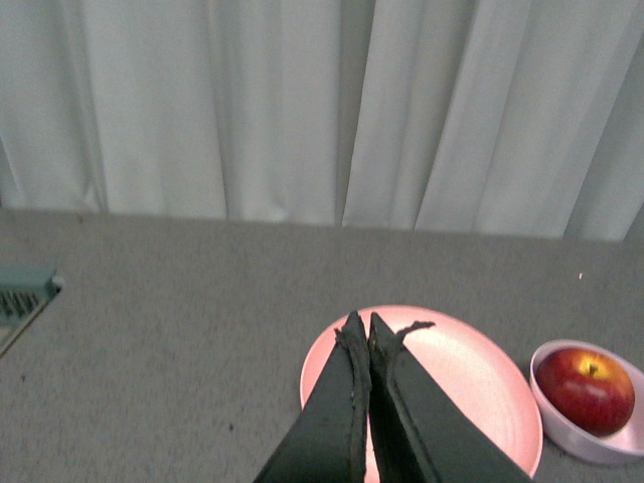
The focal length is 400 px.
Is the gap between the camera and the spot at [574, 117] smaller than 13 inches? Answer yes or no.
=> No.
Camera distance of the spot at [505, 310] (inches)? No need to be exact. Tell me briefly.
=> Depth: 21 inches.
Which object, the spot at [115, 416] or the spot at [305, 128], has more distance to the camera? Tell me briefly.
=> The spot at [305, 128] is the farther one.
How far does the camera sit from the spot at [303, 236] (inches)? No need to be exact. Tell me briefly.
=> That's 26 inches.
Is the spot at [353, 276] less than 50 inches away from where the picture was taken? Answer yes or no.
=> Yes.
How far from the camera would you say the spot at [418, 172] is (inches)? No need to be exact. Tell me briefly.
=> It's about 26 inches away.
